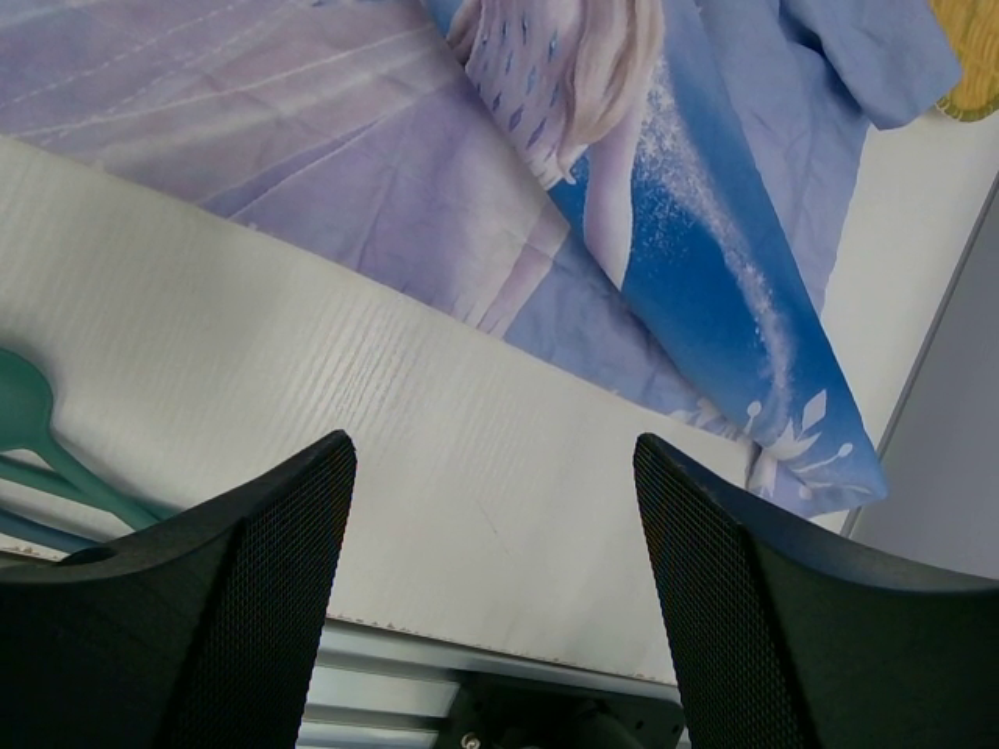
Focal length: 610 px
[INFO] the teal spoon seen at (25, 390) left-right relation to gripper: left
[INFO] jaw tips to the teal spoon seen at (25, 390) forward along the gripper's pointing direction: 5 cm
